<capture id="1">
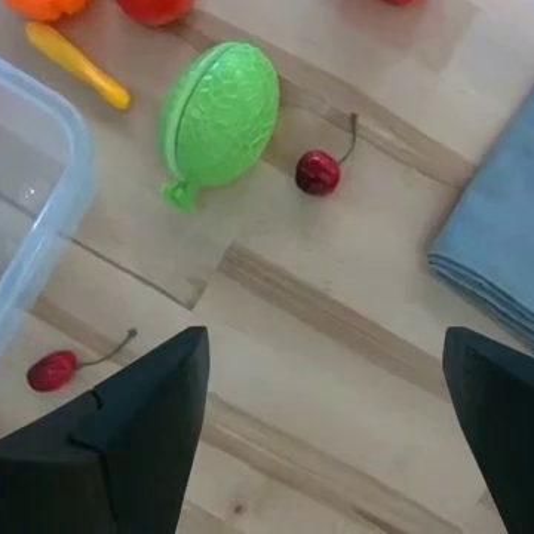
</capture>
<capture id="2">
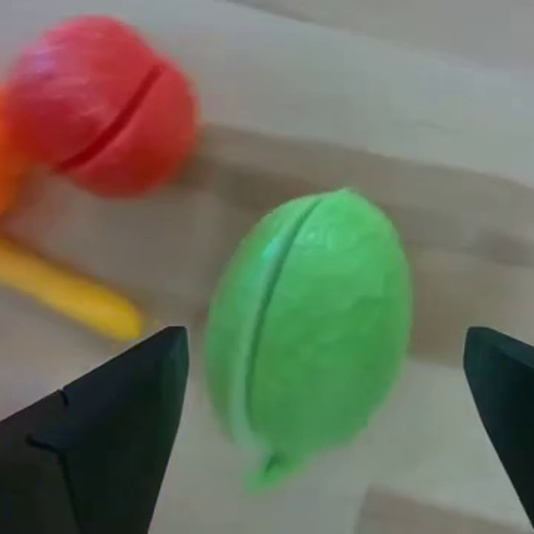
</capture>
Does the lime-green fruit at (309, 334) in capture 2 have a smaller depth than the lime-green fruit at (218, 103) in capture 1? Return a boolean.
true
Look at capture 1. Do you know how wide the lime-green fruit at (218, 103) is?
5.4 cm
